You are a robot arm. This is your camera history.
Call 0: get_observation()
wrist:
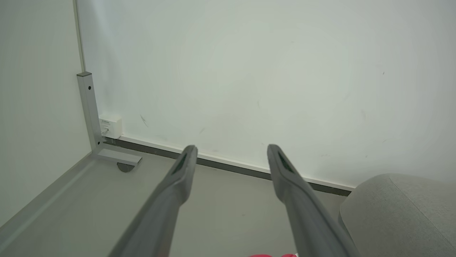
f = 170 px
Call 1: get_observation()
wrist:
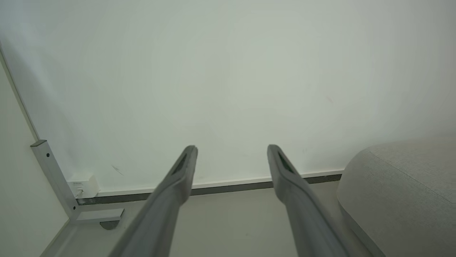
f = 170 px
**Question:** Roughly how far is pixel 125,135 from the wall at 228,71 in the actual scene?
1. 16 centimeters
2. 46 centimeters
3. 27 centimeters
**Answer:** 2

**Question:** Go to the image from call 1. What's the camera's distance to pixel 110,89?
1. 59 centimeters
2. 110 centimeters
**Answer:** 1

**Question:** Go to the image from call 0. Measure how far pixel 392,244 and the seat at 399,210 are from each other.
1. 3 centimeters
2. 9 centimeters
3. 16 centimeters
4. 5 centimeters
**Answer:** 2

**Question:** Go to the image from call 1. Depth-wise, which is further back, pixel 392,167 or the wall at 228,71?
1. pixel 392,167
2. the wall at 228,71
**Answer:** 2

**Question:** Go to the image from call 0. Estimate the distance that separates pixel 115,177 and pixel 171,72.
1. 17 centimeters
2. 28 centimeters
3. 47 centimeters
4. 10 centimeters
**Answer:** 3

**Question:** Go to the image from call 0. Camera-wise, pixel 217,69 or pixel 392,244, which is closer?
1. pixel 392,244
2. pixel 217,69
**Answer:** 1

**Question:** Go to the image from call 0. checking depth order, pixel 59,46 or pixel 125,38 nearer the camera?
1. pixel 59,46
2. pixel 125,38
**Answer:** 1

